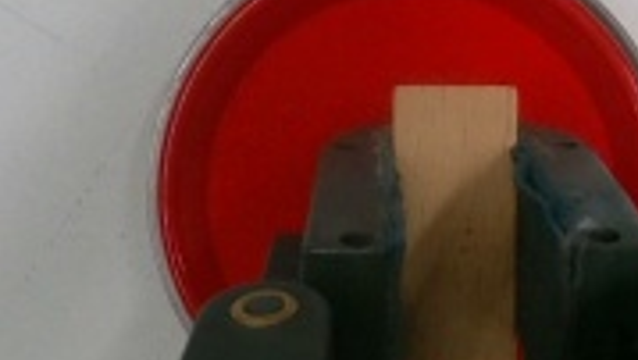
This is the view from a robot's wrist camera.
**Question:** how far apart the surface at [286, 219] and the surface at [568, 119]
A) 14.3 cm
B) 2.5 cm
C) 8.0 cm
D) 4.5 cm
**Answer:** D)

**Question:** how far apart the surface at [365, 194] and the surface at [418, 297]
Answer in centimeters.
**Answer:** 1.5 cm

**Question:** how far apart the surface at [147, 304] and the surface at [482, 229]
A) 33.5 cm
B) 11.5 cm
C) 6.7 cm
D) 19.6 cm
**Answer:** C)

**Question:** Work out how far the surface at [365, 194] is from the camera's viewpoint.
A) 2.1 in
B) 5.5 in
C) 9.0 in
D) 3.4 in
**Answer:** D)

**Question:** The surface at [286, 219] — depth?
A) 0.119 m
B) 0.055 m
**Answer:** A)

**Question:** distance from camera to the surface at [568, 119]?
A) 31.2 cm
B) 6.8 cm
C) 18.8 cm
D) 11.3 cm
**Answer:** D)

